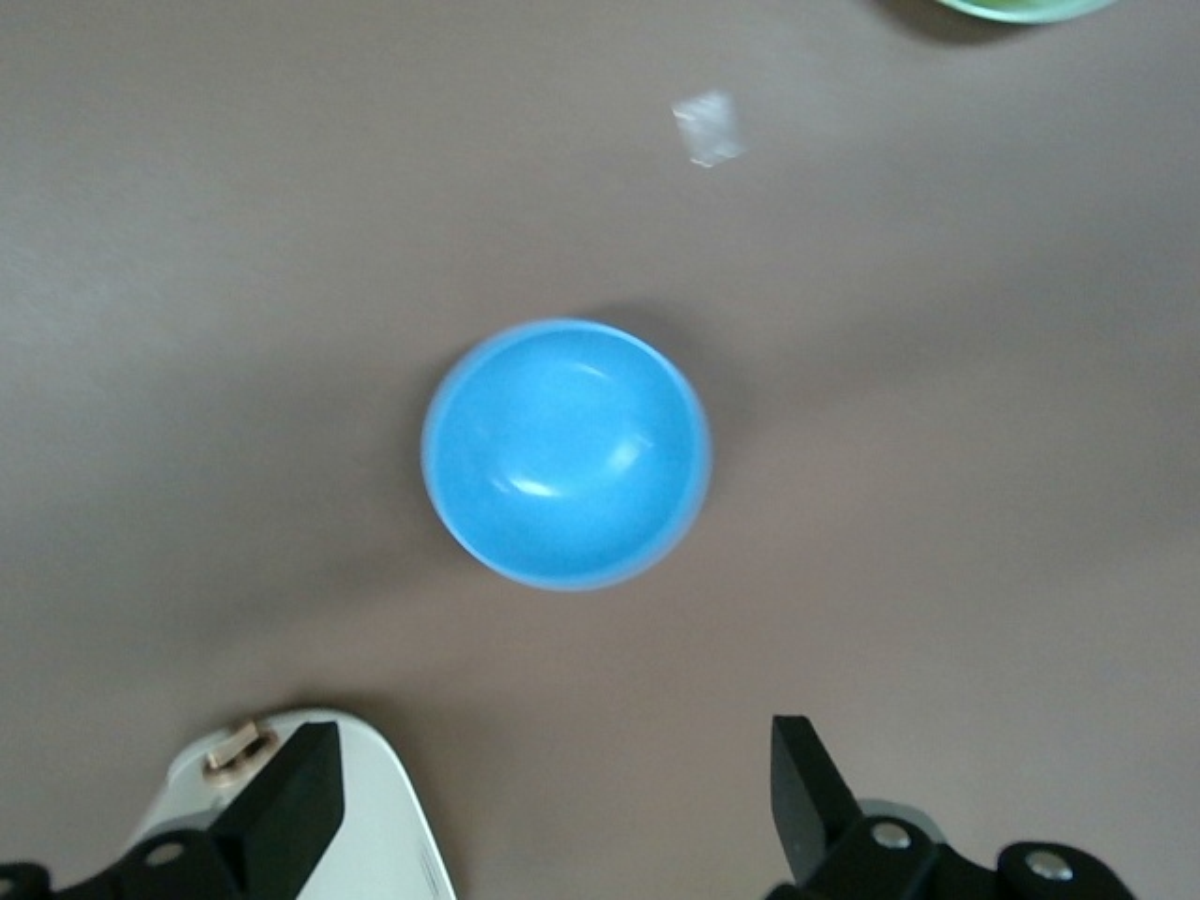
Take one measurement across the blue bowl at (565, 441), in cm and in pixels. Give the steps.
Physical size ≈ 13.7 cm
Edges: (422, 455), (709, 455)
Apparent size = 709 - 422 = 287 px
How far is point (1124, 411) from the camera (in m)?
0.441
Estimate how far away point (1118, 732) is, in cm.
52.1
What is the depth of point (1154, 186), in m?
0.400
